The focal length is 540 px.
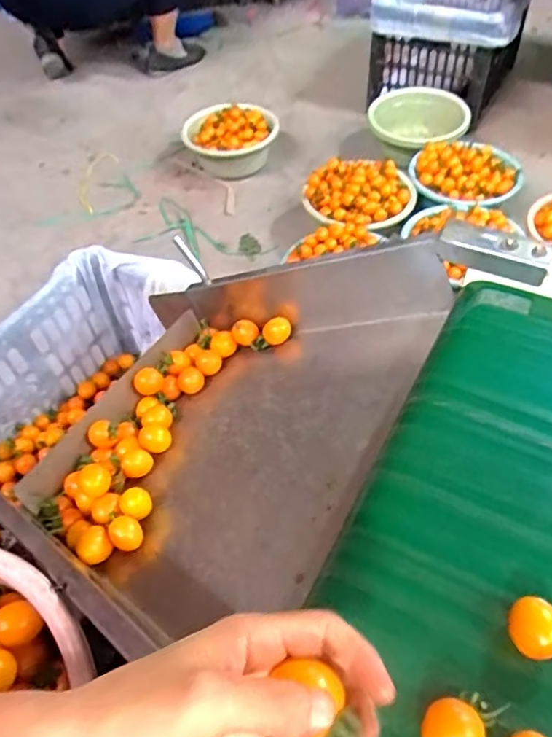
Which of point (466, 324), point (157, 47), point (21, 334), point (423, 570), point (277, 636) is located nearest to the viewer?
point (277, 636)

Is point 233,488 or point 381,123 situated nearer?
point 233,488

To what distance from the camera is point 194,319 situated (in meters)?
0.68

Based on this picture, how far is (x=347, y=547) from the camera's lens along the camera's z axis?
1.140 ft

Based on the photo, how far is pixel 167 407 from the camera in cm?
59.8

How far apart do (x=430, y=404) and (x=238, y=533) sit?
0.612 ft

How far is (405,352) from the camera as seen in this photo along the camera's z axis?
1.722 ft

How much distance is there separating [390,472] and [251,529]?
13.1 cm

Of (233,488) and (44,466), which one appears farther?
(44,466)

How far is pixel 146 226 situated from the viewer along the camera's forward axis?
1.44 m

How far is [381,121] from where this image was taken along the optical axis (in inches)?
61.27

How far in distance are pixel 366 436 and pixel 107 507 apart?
25.1cm

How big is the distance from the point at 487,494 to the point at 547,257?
233 millimetres

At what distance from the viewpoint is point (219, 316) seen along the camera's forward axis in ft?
2.31

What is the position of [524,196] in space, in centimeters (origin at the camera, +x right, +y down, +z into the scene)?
(67.8, -46.5, 147.6)

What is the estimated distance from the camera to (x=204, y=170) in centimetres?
158.4

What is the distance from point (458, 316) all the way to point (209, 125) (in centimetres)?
128.4

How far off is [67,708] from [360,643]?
0.407ft

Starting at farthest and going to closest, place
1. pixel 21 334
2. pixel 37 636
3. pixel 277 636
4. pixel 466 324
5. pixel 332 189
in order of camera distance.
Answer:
1. pixel 332 189
2. pixel 21 334
3. pixel 466 324
4. pixel 37 636
5. pixel 277 636

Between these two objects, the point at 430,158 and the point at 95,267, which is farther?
the point at 430,158

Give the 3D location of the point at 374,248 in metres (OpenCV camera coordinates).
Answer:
(0.098, -0.116, 0.536)

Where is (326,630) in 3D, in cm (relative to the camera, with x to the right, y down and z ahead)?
(2.3, 11.8, 23.3)

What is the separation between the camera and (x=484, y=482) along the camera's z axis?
35.8 cm
